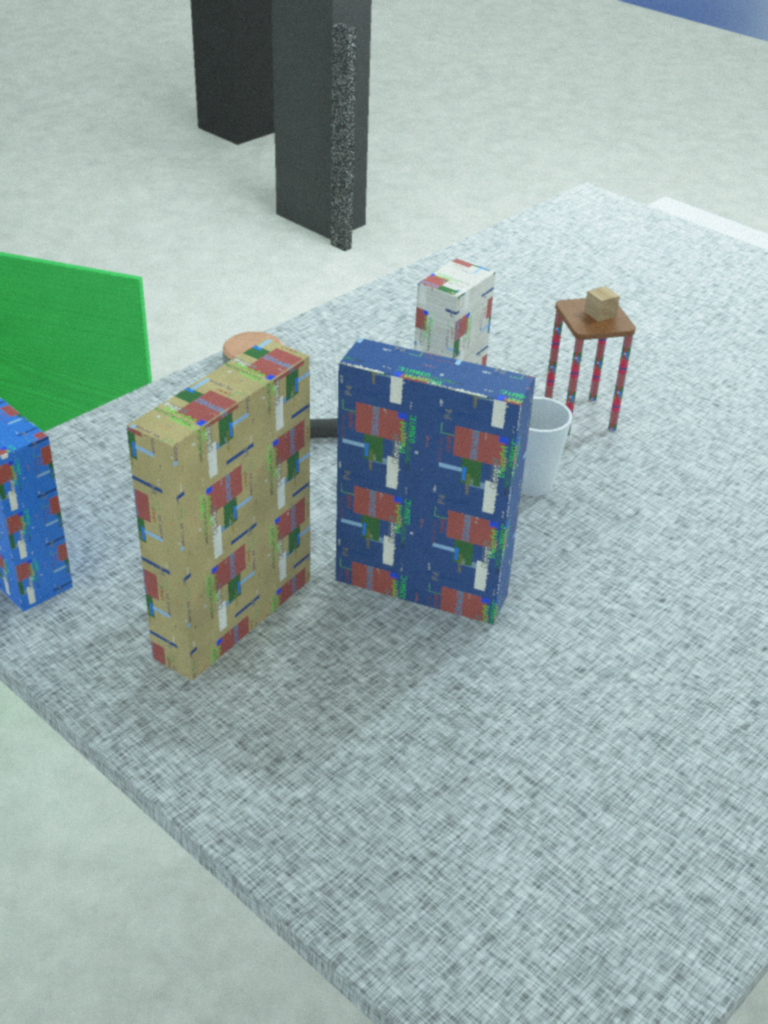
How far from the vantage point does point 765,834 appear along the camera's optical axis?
112.4 cm

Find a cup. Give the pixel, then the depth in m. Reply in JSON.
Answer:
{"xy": [544, 445], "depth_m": 1.457}

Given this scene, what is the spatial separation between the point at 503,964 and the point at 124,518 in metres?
0.700

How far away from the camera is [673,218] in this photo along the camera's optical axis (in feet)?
7.102

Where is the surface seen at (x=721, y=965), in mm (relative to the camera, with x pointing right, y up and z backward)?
(278, -374, -1017)

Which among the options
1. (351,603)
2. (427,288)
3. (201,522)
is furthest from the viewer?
(427,288)

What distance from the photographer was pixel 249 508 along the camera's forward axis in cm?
121.4

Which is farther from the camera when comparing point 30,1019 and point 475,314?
point 30,1019

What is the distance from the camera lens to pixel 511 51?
5334mm

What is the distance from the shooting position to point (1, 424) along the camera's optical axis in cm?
124.3

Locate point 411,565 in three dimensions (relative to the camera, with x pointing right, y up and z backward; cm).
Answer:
(2.9, -5.7, -132.2)

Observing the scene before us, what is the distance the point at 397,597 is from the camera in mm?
1357

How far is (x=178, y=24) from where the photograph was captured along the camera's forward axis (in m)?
5.471

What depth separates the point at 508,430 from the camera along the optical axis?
3.860 feet

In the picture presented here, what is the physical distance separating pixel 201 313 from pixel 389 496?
2.287 meters

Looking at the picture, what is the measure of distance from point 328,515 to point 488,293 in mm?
402

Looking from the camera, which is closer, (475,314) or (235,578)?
(235,578)

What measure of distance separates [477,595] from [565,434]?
263 millimetres
